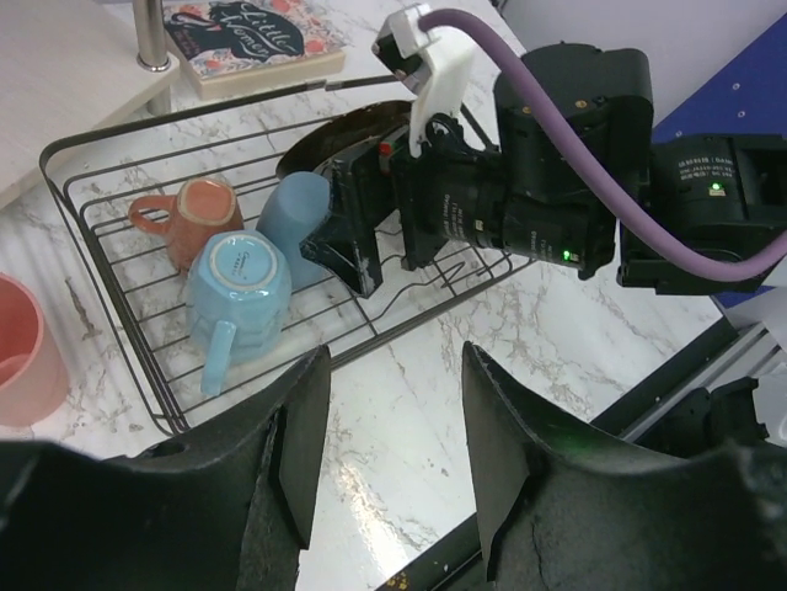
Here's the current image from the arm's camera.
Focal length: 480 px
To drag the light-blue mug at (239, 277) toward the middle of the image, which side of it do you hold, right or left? right
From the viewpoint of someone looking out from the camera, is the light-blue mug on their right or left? left
